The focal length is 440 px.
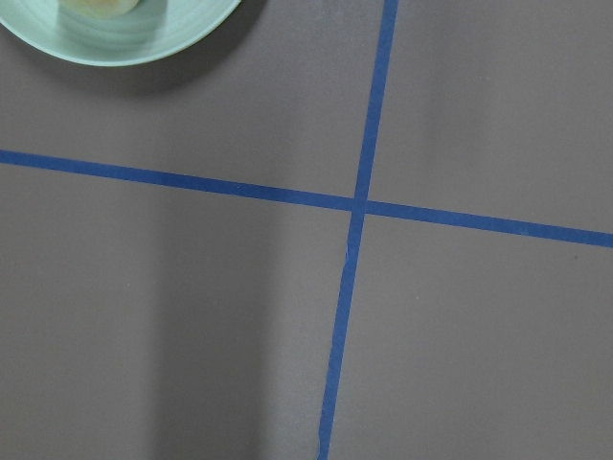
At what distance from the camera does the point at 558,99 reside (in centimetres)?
32.3

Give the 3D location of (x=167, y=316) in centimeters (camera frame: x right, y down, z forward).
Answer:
(-10.9, 6.9, 34.5)

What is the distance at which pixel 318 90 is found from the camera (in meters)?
0.328

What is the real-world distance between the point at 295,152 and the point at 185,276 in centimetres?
12.8

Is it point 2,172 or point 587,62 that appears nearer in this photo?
point 587,62

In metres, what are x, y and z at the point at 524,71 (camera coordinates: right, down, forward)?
(0.159, -0.115, 0.322)

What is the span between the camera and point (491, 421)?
13.49 inches

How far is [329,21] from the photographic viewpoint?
324 millimetres

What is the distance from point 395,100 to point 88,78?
23.1 cm

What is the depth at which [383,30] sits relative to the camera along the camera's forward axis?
32.3 cm

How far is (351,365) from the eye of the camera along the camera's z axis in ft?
1.126

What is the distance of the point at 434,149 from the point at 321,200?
0.092 meters

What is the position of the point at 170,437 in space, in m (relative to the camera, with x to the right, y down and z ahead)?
(-0.109, 0.167, 0.352)

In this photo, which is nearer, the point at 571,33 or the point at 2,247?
the point at 571,33

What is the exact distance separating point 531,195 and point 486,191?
0.033 m

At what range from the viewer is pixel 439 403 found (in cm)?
34.3

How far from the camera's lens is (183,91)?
0.332 meters

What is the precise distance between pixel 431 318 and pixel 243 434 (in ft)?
0.570

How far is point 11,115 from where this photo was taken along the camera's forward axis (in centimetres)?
33.8

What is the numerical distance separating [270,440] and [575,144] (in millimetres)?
324
